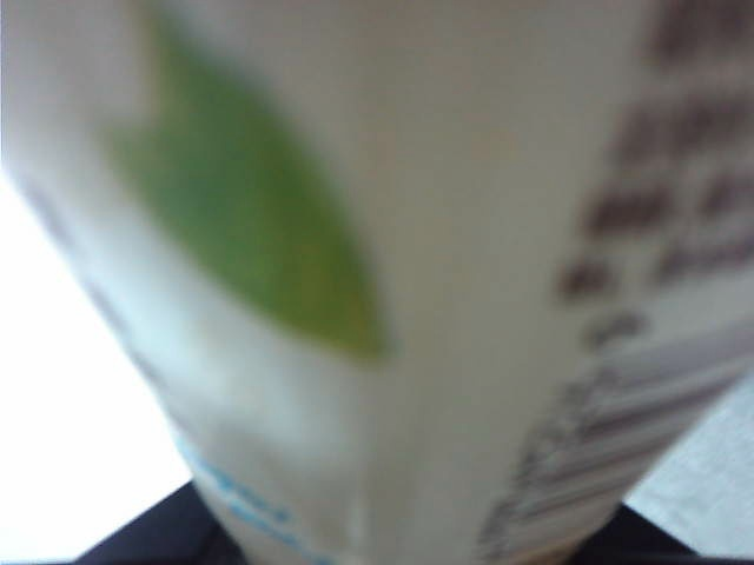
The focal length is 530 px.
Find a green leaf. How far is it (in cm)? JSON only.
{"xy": [218, 167], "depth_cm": 3.9}
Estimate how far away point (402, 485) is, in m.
0.049
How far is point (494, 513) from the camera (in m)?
0.069
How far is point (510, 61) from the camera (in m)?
0.035
